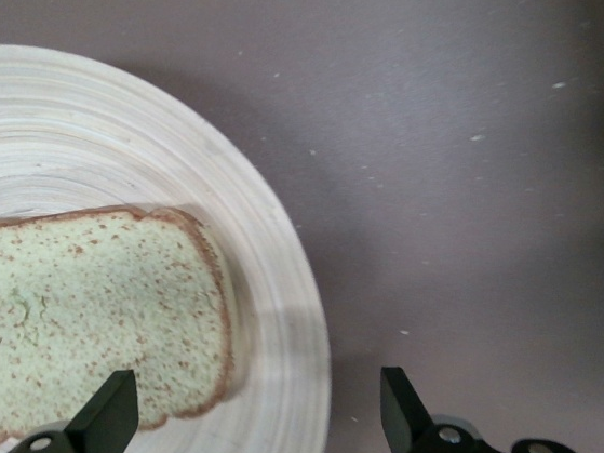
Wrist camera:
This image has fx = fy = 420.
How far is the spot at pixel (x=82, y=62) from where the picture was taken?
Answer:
16.9 cm
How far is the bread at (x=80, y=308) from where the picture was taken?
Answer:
19.4 cm
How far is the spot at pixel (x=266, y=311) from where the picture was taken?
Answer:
18.9 cm
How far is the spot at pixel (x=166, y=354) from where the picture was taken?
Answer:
19.4 cm
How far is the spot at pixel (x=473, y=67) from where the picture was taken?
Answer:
21.0 cm
